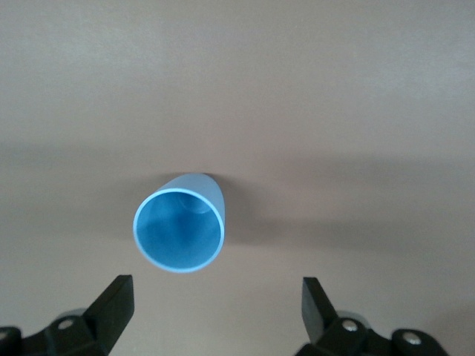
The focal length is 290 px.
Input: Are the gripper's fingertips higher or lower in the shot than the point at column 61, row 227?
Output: lower
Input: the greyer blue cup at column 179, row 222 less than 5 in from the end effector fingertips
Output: no
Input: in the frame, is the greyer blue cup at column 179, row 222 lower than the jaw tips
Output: no
